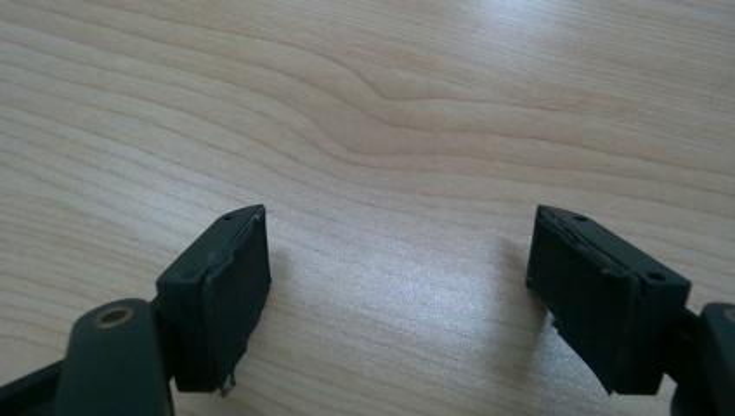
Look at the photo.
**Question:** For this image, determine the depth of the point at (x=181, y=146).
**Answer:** about 4.9 inches

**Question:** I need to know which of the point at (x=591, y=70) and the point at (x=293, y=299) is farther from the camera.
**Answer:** the point at (x=591, y=70)

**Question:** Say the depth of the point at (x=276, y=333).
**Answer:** about 3.9 inches

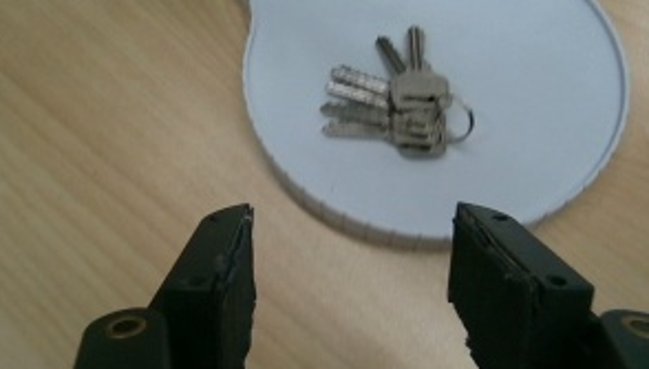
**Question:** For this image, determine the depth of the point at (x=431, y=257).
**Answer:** about 7.6 inches

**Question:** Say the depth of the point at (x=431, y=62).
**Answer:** about 8.8 inches

